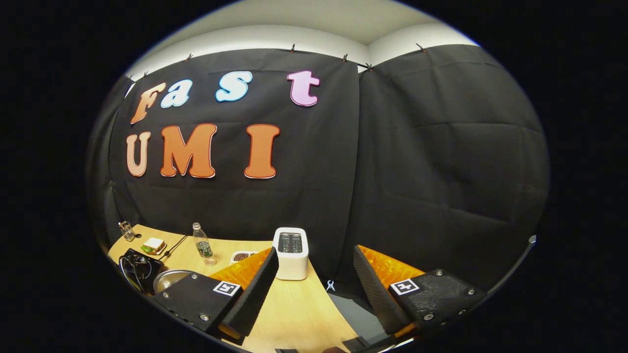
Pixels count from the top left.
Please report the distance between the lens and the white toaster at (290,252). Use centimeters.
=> 42.7cm
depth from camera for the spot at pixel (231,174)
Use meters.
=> 0.685m
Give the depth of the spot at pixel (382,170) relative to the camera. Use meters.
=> 0.717m
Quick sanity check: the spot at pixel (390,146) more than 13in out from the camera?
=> Yes
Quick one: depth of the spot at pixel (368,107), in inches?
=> 32.2in
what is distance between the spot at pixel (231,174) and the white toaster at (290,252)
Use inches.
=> 19.8in
